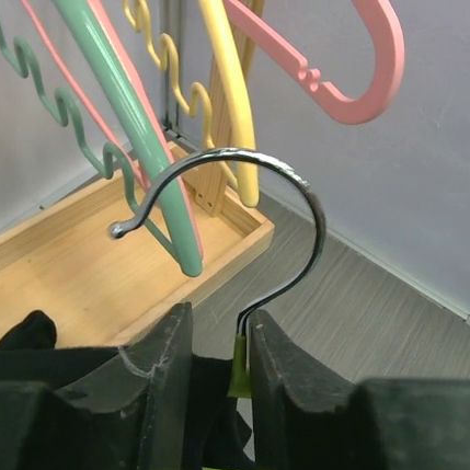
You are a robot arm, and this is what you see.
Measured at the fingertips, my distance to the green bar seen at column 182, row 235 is 52 millimeters.
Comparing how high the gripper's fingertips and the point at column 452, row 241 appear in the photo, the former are lower.
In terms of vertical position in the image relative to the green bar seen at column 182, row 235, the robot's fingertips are further down.
